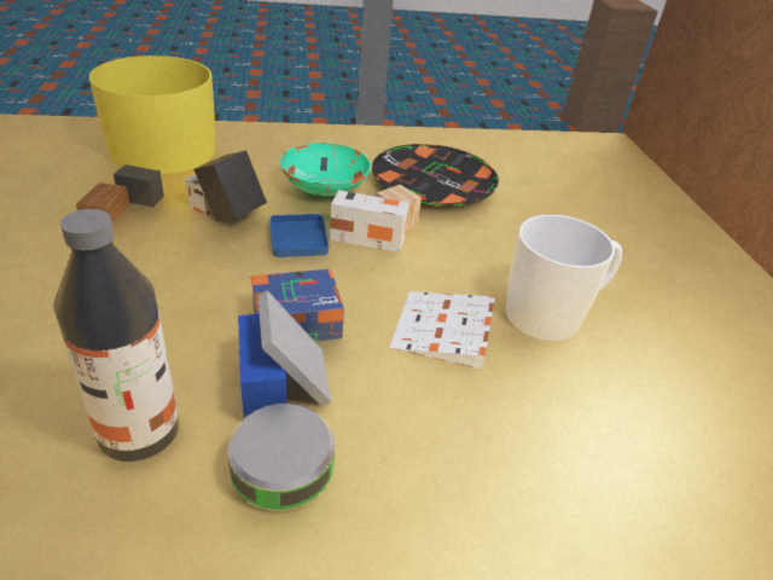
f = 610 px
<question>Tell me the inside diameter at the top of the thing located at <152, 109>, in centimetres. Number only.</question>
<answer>15.9</answer>
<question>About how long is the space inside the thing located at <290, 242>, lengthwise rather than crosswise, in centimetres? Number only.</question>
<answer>7.8</answer>
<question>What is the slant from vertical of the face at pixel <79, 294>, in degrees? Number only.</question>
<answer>26</answer>
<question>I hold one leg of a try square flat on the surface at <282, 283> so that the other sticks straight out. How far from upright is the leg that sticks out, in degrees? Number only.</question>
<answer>0</answer>
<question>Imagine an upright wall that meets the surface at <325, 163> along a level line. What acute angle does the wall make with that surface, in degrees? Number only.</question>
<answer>51</answer>
